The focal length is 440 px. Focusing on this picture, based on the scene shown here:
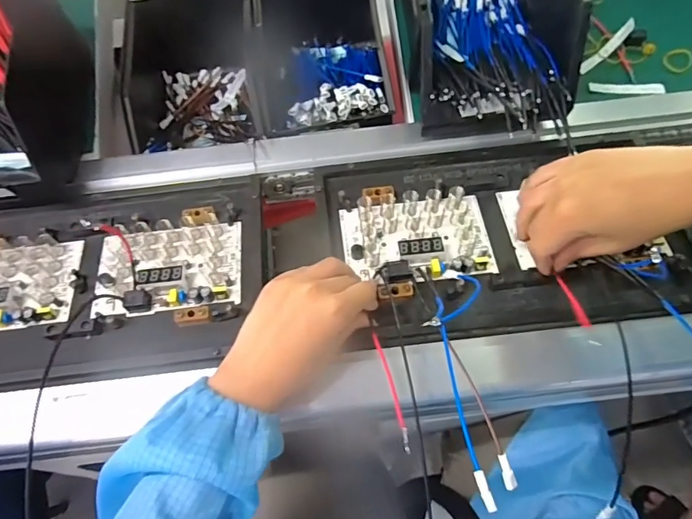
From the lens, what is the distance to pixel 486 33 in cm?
50.5

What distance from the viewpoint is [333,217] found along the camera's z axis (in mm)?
444

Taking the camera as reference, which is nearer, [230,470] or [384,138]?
[230,470]

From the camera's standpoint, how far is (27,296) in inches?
16.05

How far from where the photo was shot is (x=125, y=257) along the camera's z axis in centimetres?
42.8

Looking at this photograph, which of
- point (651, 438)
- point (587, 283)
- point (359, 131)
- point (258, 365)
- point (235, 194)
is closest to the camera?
point (258, 365)

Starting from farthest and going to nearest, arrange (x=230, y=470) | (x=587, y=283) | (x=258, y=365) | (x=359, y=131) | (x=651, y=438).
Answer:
(x=651, y=438) → (x=359, y=131) → (x=587, y=283) → (x=258, y=365) → (x=230, y=470)

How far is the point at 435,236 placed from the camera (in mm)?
423

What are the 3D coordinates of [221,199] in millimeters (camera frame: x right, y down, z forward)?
(-130, -63, 462)

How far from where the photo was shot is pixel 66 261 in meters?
0.432

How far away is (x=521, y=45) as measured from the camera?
1.603 feet

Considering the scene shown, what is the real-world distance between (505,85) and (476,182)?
0.093 meters

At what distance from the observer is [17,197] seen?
0.437 metres

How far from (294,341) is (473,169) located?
28.0 cm

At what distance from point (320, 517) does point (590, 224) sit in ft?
1.398

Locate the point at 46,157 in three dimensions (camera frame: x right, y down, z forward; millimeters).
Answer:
(-295, -100, 434)

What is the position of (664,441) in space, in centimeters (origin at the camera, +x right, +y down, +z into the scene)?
(69.2, 39.8, 96.9)

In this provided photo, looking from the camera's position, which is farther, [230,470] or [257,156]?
[257,156]

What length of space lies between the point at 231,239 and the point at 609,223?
0.322m

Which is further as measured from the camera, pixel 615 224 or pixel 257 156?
pixel 257 156

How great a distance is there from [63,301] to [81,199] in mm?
124

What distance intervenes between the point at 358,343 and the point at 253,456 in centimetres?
12.0

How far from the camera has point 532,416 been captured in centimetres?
49.7
